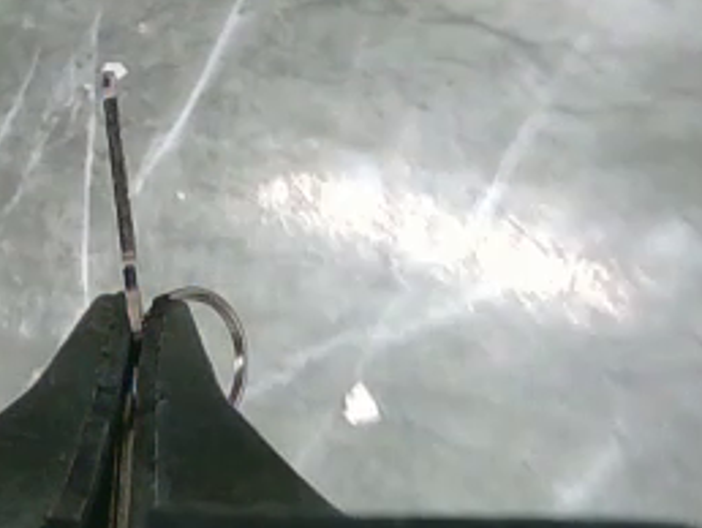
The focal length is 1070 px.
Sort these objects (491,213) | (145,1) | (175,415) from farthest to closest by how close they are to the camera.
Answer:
1. (145,1)
2. (491,213)
3. (175,415)

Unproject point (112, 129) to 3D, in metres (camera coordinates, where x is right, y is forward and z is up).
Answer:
(-0.062, 0.271, 0.035)

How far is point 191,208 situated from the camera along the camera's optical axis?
10.66 inches

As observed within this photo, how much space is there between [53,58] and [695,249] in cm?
17.1

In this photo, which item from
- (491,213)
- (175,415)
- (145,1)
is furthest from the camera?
(145,1)

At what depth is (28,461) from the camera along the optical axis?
8.6 cm

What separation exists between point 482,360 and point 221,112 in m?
0.086

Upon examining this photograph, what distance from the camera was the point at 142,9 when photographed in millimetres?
267

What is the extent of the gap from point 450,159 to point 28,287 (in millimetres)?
139

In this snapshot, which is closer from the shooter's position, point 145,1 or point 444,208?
point 444,208

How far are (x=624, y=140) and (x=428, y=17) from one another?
0.158 ft

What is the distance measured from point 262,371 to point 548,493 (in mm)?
73

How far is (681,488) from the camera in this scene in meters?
0.224

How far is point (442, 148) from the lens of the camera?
235mm

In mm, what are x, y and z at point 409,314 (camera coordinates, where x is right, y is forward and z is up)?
(12, 246, -11)

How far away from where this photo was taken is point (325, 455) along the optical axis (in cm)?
26.4

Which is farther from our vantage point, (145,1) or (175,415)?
(145,1)

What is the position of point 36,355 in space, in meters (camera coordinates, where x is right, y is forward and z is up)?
(-0.093, 0.309, -0.027)

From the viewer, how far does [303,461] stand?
26.7 centimetres

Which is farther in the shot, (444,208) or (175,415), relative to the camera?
(444,208)

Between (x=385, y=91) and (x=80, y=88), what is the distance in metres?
0.093

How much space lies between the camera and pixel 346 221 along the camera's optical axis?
0.818 feet

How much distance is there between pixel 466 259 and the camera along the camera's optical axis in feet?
0.777
